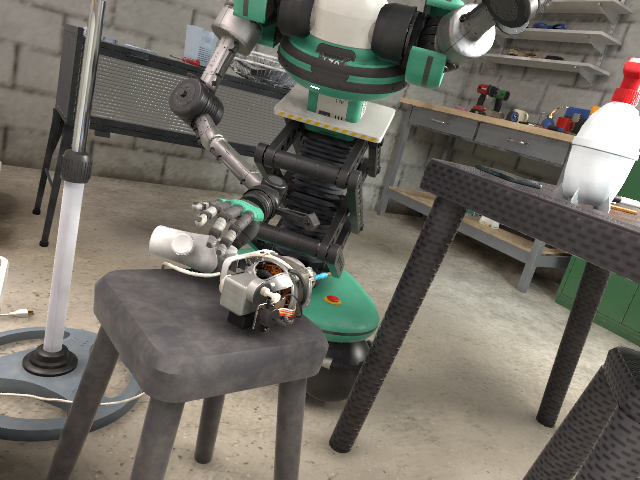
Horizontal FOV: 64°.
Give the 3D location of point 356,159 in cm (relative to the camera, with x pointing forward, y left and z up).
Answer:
(124.6, -8.8, 19.5)

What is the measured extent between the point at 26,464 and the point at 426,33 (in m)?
1.16

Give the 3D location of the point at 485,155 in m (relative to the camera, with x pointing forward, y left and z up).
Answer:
(3.938, -1.267, 0.647)

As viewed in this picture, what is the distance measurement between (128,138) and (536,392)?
247.6 centimetres

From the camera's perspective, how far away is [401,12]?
3.600 feet

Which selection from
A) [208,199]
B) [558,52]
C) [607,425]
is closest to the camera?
[607,425]

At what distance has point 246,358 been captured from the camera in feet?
2.12

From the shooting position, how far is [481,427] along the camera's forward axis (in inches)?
57.51

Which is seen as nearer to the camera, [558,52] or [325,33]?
[325,33]

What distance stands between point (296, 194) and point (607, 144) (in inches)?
30.51

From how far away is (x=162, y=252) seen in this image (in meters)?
0.81

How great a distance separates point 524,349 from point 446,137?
8.208ft

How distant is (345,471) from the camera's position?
114.1 centimetres

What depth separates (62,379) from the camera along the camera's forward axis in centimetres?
112.5

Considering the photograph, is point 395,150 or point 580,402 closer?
point 580,402

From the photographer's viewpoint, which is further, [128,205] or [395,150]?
[395,150]

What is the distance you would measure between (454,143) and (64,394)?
3.69m

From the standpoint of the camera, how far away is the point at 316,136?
1353 mm

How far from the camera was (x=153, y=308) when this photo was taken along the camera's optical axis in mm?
691

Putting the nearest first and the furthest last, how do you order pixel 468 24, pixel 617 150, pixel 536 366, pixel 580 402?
pixel 617 150, pixel 468 24, pixel 580 402, pixel 536 366

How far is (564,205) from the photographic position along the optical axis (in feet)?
2.61

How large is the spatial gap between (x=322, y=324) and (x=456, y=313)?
124.3 centimetres

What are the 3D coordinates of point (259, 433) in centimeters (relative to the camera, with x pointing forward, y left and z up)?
(118.8, 14.0, -44.7)
